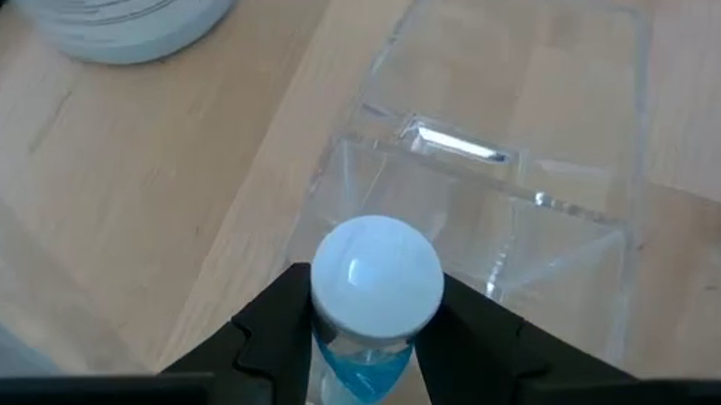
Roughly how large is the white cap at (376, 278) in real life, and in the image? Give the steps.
Real size ≈ 2.1 cm
Opposite edges: (312, 278), (442, 278)
Size in the image = 442 - 312 = 130 px
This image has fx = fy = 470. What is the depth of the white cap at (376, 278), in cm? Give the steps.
Depth = focal length * real size / size in the image = 470 * 2.1 / 130 = 7.6 cm
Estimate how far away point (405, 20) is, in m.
0.210
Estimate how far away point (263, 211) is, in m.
0.185
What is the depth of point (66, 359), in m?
0.170
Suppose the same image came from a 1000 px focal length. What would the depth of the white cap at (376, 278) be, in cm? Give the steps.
Depth = focal length * real size / size in the image = 1000 * 2.1 / 130 = 16.2 cm
